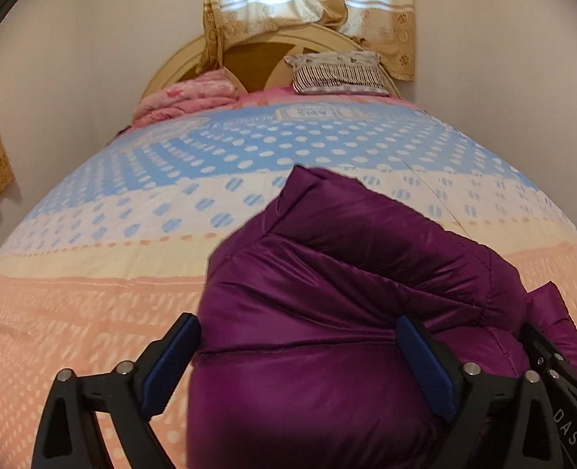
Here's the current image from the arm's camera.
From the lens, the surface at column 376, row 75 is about 120.3 cm away.
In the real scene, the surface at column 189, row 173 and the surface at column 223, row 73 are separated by 125.6 cm, point to point.
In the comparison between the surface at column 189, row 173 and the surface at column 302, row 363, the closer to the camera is the surface at column 302, row 363.
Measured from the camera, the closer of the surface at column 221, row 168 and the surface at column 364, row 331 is the surface at column 364, row 331.
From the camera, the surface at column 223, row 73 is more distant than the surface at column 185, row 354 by 120.3 cm.
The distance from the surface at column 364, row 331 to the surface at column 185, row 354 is 7.6 cm.
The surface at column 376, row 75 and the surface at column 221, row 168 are 130.7 cm apart.
